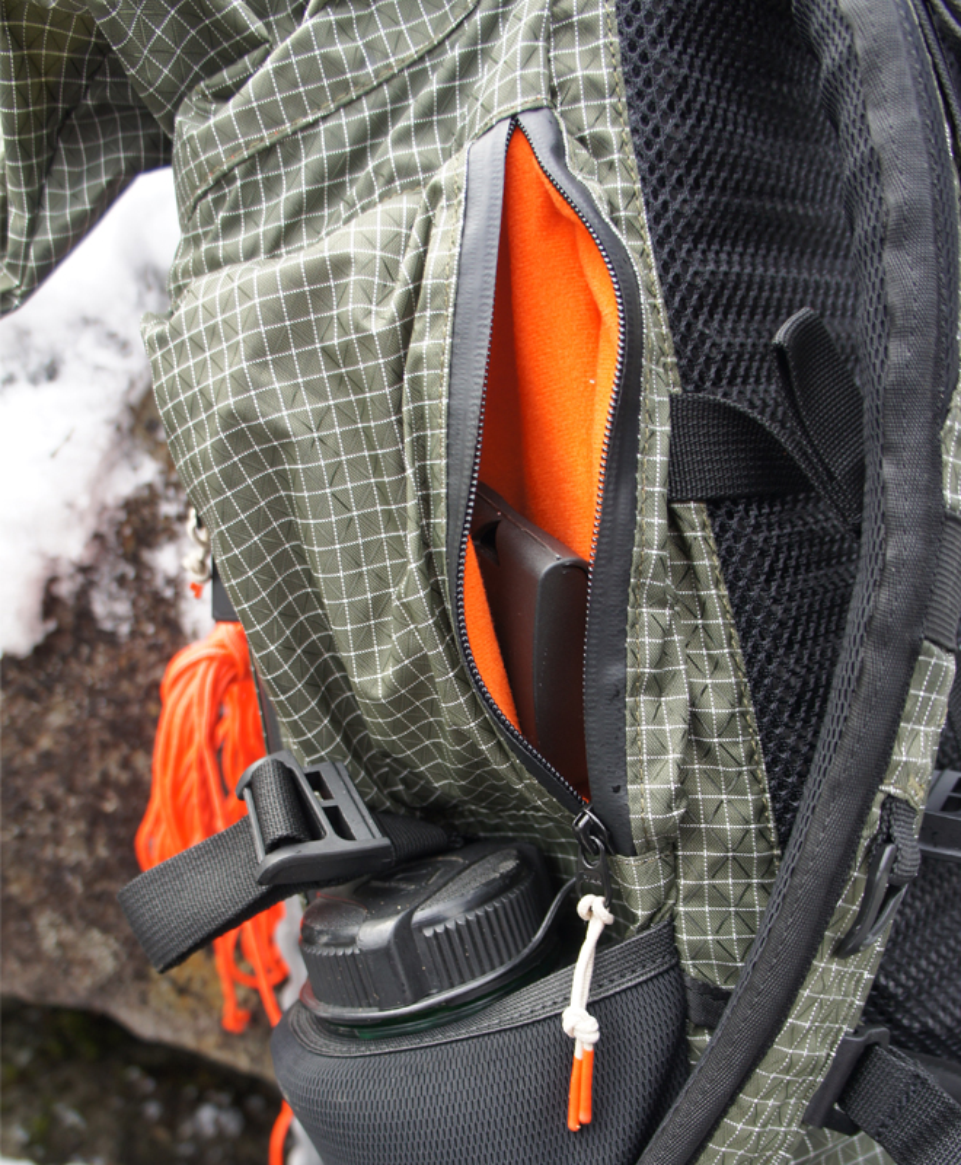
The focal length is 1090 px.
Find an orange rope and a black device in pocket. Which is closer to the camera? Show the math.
Orange rope: pixel (207, 792), depth ≈ 38.6 cm
Black device in pocket: pixel (538, 626), depth ≈ 26.6 cm
Compare the depths: 26.6 < 38.6
Closer to the camera: black device in pocket
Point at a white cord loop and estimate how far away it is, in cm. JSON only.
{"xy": [578, 1011], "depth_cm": 25.7}
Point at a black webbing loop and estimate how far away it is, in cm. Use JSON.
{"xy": [824, 409], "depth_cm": 26.7}
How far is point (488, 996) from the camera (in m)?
0.28
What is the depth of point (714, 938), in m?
0.27
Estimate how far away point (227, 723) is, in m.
0.39
